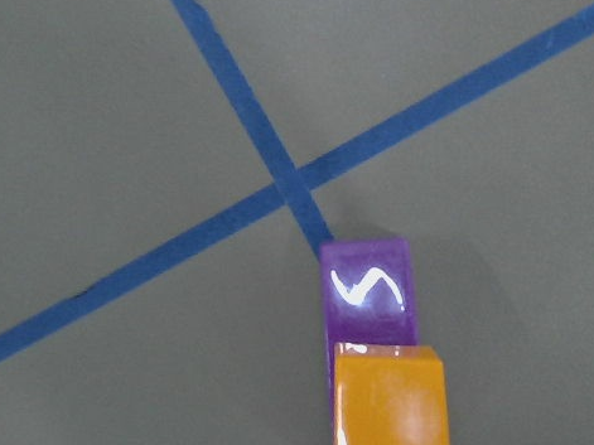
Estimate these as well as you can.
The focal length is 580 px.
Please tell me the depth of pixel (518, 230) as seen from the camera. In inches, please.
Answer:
8.6
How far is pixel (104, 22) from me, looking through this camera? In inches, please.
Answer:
9.1
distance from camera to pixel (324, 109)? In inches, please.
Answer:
8.8
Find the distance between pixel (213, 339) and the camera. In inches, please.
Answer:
9.1
